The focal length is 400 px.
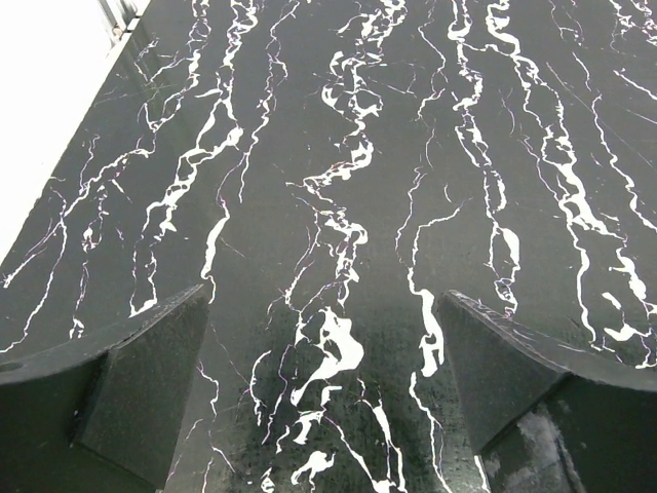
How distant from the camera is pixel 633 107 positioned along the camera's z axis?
12.54 inches

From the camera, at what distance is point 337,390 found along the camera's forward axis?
0.712 ft

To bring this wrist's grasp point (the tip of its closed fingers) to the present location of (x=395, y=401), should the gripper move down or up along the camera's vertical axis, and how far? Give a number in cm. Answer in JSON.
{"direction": "down", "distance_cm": 6.1}

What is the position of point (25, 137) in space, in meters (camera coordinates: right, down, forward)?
(-0.259, -0.096, 0.336)

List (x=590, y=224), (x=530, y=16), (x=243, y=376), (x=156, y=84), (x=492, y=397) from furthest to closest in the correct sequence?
(x=530, y=16)
(x=156, y=84)
(x=590, y=224)
(x=243, y=376)
(x=492, y=397)

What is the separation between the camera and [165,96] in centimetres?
35.8

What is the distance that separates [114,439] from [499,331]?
9.4cm

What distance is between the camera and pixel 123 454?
0.285 ft

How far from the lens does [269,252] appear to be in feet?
0.87

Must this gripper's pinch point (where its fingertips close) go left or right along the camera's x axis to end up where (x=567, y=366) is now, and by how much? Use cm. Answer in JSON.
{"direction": "right", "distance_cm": 5.1}

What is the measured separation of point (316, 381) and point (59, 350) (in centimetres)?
15.2

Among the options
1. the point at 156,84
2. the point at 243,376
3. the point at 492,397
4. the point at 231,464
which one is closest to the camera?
the point at 492,397

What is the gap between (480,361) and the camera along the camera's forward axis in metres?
0.11

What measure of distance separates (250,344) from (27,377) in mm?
172

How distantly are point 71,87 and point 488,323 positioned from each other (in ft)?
1.39

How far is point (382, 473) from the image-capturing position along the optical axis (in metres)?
0.20

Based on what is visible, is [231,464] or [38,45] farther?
[38,45]

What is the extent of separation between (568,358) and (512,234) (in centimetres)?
19.2

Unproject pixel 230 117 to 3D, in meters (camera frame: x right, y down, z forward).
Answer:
(-0.084, -0.112, 0.338)

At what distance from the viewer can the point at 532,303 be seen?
0.778ft

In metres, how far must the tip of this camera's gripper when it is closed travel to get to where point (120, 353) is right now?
0.08

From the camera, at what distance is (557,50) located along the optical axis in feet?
1.19

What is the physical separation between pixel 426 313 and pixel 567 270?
3.70 inches

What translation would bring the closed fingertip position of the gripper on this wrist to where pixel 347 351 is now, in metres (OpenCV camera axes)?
(0.012, 0.038, 0.079)

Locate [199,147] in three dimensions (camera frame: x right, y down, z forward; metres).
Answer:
(-0.105, -0.083, 0.321)

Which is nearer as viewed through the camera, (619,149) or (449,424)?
(449,424)

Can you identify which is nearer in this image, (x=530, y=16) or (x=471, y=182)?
(x=471, y=182)
